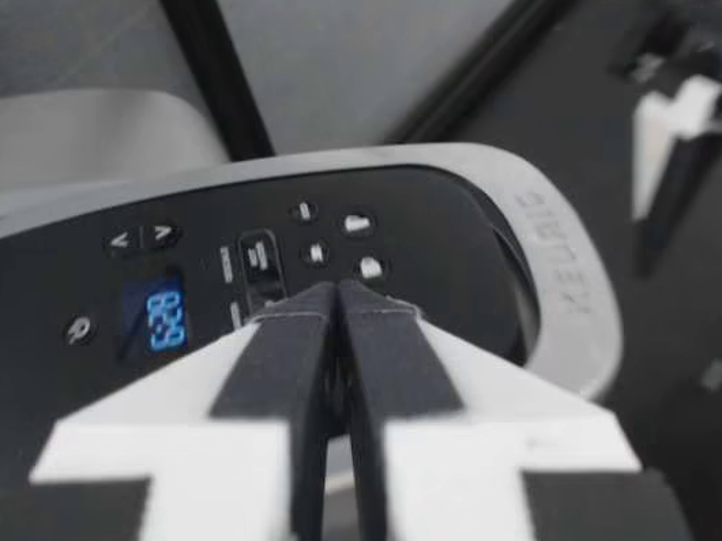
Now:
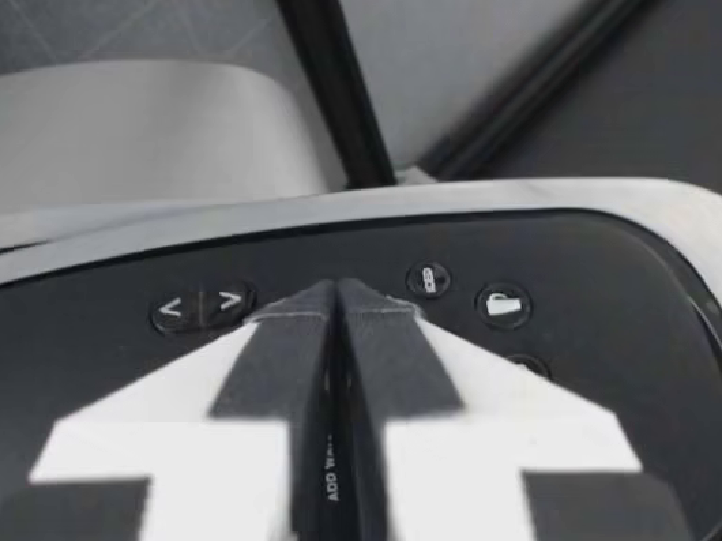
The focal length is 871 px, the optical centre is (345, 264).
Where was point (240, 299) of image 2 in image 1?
[169, 230]
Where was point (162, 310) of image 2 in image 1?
[113, 242]
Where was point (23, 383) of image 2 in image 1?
[11, 302]
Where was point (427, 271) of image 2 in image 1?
[303, 205]
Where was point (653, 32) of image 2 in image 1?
[509, 89]
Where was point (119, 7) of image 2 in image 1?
[57, 64]
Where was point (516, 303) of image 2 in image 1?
[366, 220]
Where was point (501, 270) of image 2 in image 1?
[355, 203]
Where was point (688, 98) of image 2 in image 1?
[541, 141]
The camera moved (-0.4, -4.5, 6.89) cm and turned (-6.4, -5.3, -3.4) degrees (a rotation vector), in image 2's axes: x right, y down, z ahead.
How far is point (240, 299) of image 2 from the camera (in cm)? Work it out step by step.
Same point in image 1: (169, 230)
Lens distortion: small
With the camera's turn undone = (169, 230) rotated by (6.4, 5.3, 3.4) degrees = (255, 125)
Disparity in y = 125 - 299 = -174 px
Pixels from centre = 125 - 264 = -139 px
Depth = (focal length · move down - pixels from centre · move ahead) / disparity = (871 · (-4.5) - (-139) · 6.89) / (-174) = (-3919.5 - (-957.71)) / (-174) = -2961.79 / (-174) = 17.0 cm
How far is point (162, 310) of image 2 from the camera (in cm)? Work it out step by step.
Same point in image 1: (113, 242)
Lens distortion: small
With the camera's turn undone = (113, 242) rotated by (6.4, 5.3, 3.4) degrees = (200, 134)
Disparity in y = 134 - 310 = -176 px
Pixels from centre = 134 - 264 = -130 px
Depth = (focal length · move down - pixels from centre · move ahead) / disparity = (871 · (-4.5) - (-130) · 6.89) / (-176) = (-3919.5 - (-895.7)) / (-176) = -3023.8 / (-176) = 17.2 cm
